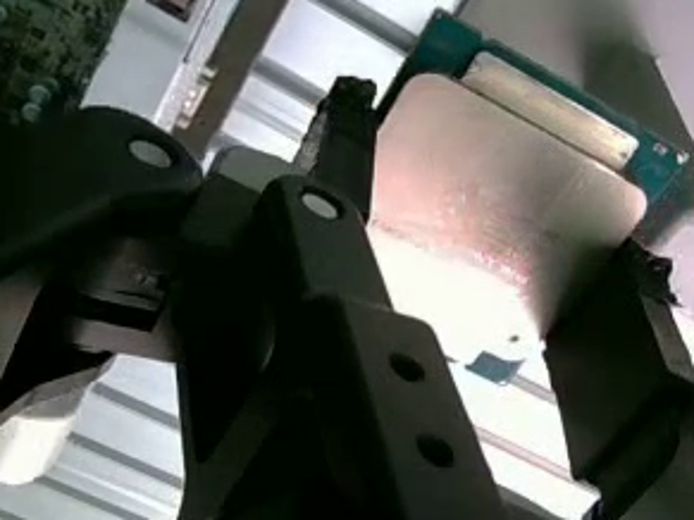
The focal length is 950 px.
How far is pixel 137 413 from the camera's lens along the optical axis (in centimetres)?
50.0

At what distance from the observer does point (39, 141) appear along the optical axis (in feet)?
0.33

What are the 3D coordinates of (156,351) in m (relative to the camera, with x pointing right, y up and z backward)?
(-0.021, -0.010, -0.108)

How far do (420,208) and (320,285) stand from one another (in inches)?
2.04

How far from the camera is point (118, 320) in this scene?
0.345 feet

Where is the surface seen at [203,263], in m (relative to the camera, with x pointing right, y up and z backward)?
(-0.015, 0.000, -0.104)

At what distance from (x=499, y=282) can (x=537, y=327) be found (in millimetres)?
11

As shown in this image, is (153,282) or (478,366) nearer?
(153,282)

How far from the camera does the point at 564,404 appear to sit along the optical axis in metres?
0.14

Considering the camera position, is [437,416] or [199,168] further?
[199,168]

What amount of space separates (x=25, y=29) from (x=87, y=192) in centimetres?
30.2

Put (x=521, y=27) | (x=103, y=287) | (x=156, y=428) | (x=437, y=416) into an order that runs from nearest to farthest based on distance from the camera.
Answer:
(x=437, y=416) → (x=103, y=287) → (x=521, y=27) → (x=156, y=428)

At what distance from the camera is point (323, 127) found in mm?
135

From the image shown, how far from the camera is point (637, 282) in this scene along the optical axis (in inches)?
5.46

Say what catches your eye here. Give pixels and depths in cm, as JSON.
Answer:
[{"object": "cpu", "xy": [511, 192], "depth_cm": 14.1}]

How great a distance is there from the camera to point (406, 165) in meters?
0.14

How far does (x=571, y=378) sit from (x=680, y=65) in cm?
26.2

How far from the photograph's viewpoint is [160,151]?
0.358 feet
